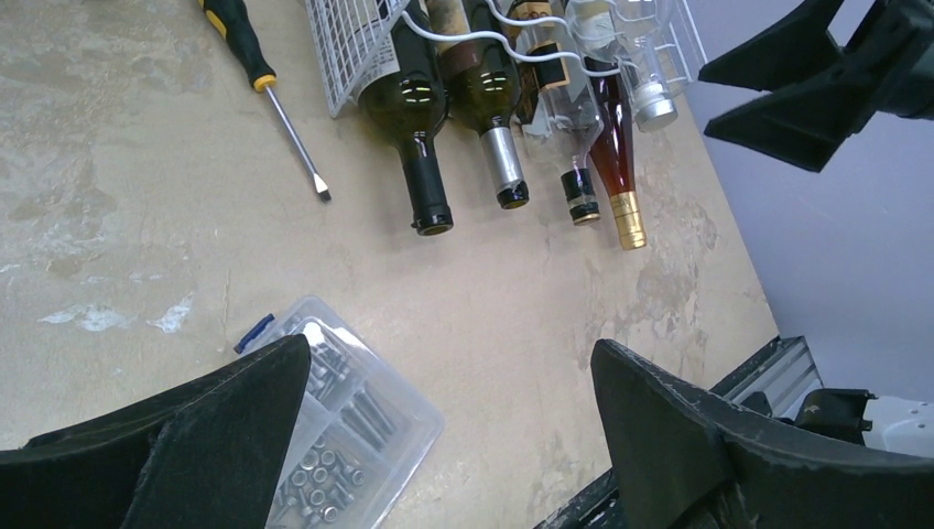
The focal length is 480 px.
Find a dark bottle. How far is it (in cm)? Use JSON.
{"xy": [611, 151], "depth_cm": 53.6}
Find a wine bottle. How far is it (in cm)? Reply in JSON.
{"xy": [478, 65], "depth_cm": 42.1}
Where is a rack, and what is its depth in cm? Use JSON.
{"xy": [351, 22], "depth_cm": 35.6}
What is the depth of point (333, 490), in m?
0.300
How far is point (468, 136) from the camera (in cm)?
48.5
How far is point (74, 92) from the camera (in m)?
0.301
